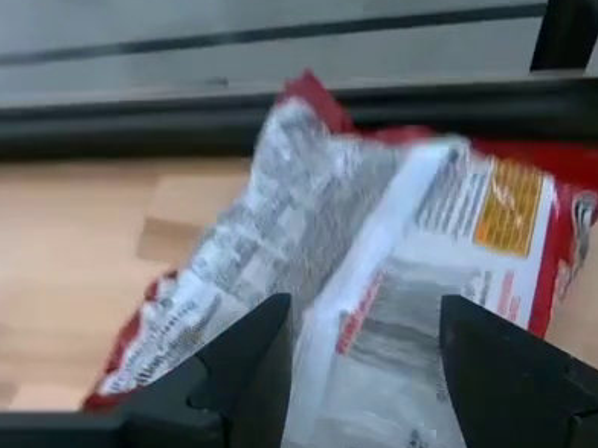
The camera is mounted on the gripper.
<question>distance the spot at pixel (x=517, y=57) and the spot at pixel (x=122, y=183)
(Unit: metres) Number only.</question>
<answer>1.476</answer>
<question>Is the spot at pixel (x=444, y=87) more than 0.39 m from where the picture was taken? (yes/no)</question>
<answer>No.</answer>
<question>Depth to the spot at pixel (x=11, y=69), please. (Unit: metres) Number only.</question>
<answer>2.101</answer>
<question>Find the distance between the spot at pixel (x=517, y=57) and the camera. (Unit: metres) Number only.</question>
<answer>1.427</answer>
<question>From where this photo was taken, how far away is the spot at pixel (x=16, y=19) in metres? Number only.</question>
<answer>2.311</answer>
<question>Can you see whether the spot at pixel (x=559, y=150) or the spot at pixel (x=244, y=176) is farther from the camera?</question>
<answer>spot at pixel (x=244, y=176)</answer>
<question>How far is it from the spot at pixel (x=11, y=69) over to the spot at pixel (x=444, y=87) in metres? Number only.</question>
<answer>2.350</answer>
